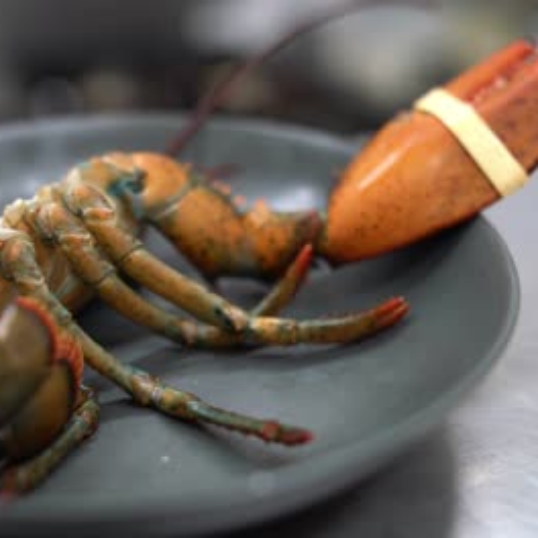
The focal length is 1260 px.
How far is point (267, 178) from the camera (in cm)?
51.2
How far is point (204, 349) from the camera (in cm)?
41.8
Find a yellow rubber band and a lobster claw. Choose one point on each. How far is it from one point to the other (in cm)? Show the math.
Yellow rubber band: pixel (475, 139), depth ≈ 42.9 cm
Lobster claw: pixel (439, 164), depth ≈ 43.1 cm
Gap in the image plane ≈ 1.5 cm
Depth gap = 43.1 - 42.9 = 0.2 cm
Straight-line distance = √(gap in the image plane² + depth gap²) = √(1.5² + 0.2²) = 1.5 cm
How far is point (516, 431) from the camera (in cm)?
39.6
